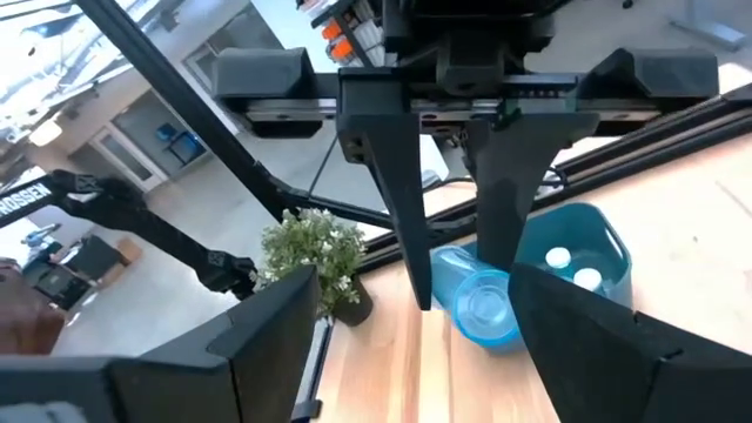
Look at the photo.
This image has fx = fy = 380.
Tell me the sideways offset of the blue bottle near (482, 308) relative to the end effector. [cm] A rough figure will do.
right 2 cm

